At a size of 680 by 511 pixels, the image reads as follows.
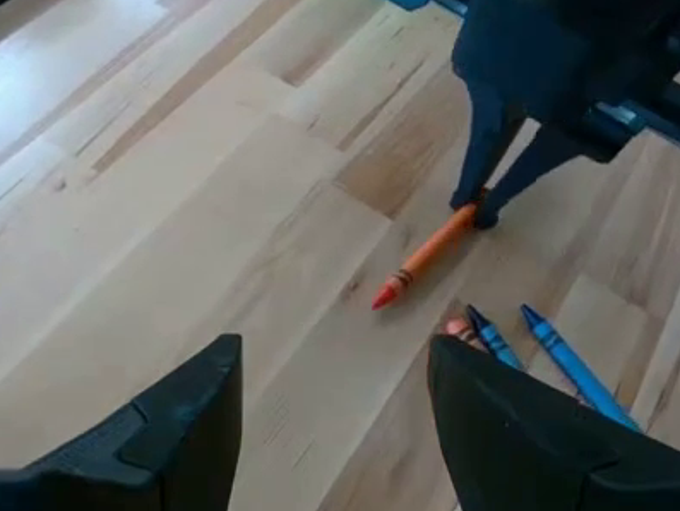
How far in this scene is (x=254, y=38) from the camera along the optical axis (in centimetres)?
33.5

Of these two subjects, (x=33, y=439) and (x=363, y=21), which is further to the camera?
(x=363, y=21)

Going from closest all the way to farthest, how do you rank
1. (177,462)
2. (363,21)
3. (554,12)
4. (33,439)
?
1. (177,462)
2. (554,12)
3. (33,439)
4. (363,21)

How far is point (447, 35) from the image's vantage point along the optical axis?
1.169 feet

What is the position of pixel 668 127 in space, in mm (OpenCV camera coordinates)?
(125, -49, 224)

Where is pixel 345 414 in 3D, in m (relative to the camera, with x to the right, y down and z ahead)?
(0.002, 0.066, 0.230)

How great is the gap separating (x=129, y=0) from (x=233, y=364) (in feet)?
1.08

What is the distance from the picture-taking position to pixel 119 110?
0.969 ft

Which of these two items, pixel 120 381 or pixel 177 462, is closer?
pixel 177 462

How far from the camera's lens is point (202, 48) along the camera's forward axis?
0.33m

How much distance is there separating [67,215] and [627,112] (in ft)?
0.82

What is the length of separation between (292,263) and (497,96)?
4.57 inches

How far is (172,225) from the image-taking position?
264 millimetres

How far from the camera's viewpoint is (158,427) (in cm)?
6.5

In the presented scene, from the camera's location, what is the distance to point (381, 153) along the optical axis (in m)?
0.30

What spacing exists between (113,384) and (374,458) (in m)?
0.11

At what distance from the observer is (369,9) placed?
36.0 cm

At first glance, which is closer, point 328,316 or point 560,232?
point 328,316

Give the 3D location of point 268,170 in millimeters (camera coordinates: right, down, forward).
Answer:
(-38, -44, 288)

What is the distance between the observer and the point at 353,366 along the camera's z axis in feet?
0.79

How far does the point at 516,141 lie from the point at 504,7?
131 mm

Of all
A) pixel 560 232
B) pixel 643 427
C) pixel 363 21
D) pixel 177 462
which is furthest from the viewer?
pixel 363 21

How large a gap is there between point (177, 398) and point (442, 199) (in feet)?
0.77
